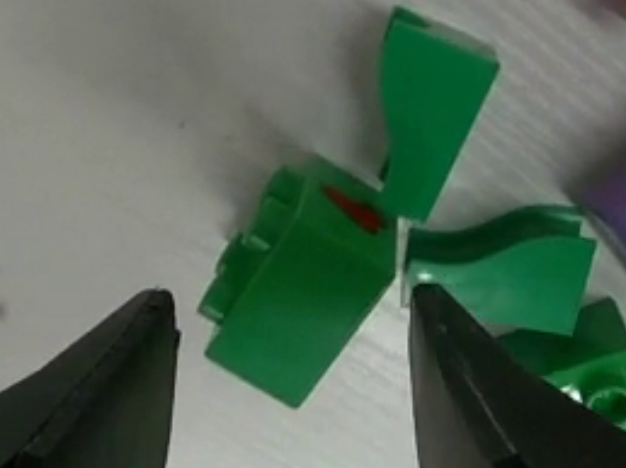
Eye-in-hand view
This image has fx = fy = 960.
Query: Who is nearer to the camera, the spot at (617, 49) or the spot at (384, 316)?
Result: The spot at (617, 49).
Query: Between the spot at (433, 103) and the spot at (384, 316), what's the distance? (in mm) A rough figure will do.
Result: 51 mm.
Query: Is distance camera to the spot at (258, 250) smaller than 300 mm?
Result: Yes.
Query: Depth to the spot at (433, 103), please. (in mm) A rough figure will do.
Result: 159 mm.
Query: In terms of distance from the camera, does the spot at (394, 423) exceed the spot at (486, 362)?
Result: Yes.
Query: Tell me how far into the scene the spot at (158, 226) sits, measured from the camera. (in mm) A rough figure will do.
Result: 190 mm.
